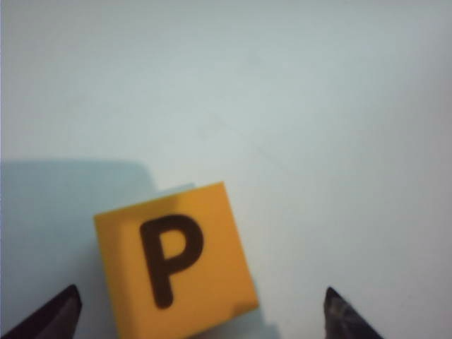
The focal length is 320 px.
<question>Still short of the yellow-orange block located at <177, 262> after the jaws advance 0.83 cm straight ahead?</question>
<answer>yes</answer>
